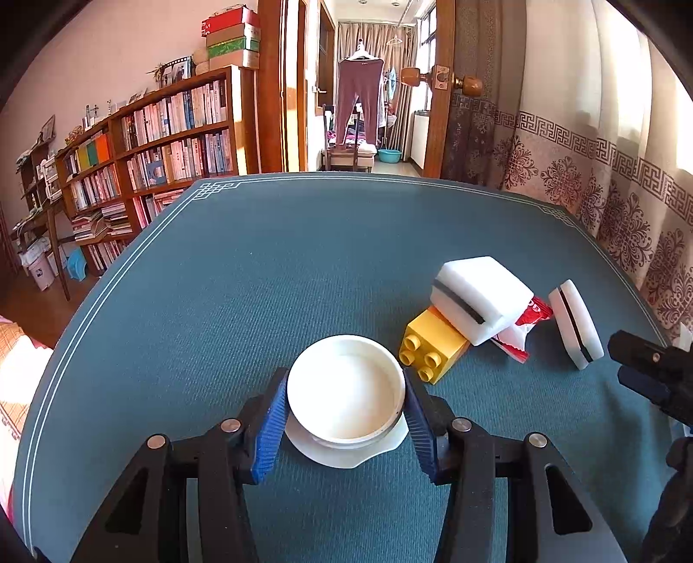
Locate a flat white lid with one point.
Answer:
(347,451)

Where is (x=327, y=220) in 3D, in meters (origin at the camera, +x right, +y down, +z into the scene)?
(-0.025, -0.098, 0.299)

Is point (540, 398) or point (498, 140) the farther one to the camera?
point (498, 140)

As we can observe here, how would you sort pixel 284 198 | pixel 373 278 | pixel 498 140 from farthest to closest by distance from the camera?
1. pixel 498 140
2. pixel 284 198
3. pixel 373 278

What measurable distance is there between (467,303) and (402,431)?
2.97 inches

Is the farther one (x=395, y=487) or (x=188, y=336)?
(x=188, y=336)

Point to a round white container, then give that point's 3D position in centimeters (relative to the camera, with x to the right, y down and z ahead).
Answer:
(344,392), at (-0.2, 3.7, 10.9)

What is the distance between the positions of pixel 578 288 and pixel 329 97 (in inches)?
120.44

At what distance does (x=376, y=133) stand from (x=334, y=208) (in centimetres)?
242.8

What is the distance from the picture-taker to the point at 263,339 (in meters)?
0.180

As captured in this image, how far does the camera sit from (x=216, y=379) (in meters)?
0.155

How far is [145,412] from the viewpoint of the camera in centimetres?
13.0

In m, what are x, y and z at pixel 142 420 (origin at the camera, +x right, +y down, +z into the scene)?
(-0.136, 0.077, 0.125)

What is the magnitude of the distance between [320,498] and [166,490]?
0.086 metres

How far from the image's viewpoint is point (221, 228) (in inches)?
11.45

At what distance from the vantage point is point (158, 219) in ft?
1.057

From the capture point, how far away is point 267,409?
84 millimetres

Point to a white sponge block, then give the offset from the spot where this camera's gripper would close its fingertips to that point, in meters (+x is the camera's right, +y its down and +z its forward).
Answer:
(481, 299), offset (0.070, -0.038, -0.002)

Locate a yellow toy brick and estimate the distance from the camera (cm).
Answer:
(429, 349), 14.4 cm

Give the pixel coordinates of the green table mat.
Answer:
(260, 282)

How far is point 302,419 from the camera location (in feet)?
0.317

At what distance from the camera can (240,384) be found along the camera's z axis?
0.154 m
